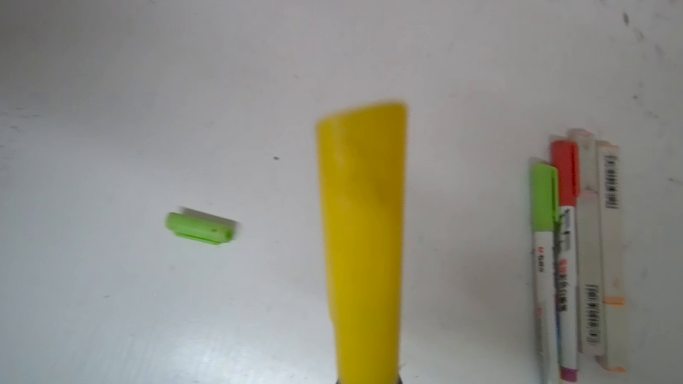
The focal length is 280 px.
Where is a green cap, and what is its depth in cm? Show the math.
Position in the image: (542, 172)
Opposite edges: (543, 164), (545, 231)
Size in the image = sqrt((545 - 543)^2 + (231 - 164)^2) = 67 px
Actual size ≈ 4.1 cm
Distance = focal length * actual size / size in the image = 280 * 4.1 / 67 = 17.1 cm
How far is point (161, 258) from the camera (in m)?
0.194
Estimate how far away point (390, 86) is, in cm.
20.2
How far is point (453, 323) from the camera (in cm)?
18.2
